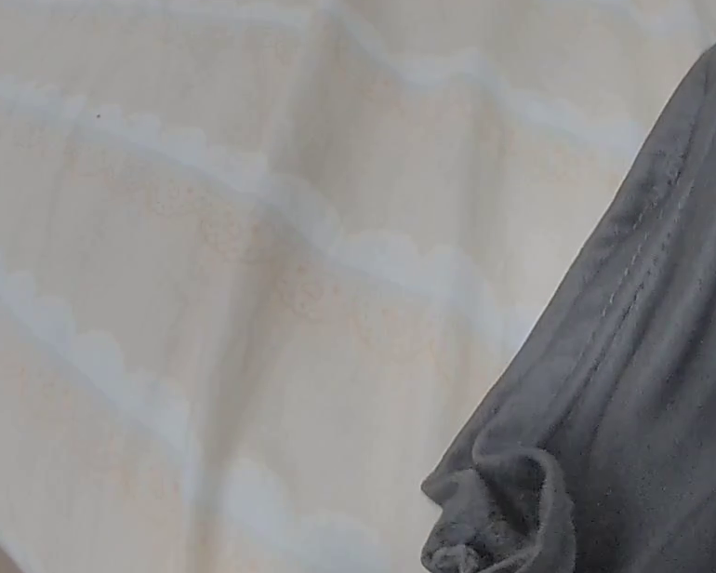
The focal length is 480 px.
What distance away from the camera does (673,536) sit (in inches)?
3.10

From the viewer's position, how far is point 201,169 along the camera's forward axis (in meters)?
0.18

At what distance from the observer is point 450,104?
0.538ft

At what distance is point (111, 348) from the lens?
0.15m

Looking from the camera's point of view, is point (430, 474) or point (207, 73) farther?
point (207, 73)

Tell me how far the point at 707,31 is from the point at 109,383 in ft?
0.84

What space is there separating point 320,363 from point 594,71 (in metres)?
0.14

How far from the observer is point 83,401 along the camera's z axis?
149 mm

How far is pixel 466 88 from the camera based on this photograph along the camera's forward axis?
16.6 cm

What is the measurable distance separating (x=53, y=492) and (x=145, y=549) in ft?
0.14

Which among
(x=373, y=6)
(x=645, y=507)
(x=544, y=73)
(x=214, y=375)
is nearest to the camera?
(x=645, y=507)

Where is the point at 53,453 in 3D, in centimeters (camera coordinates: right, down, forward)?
(-10.2, 4.9, 14.6)

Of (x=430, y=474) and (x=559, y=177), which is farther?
(x=559, y=177)

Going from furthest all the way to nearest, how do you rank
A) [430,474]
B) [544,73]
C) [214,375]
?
1. [544,73]
2. [214,375]
3. [430,474]

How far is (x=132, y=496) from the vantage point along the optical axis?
0.13 metres

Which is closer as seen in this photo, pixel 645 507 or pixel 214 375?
pixel 645 507

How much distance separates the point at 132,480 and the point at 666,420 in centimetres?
14.4

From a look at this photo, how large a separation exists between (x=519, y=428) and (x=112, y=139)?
0.20 meters

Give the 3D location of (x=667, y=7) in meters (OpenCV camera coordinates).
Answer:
(0.121, -0.127, 0.168)

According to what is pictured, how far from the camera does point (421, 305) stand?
13.3 cm

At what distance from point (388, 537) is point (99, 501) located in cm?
9.1

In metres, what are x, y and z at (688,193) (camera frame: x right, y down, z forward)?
(0.082, -0.028, 0.106)

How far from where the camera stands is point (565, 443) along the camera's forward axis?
3.61 inches
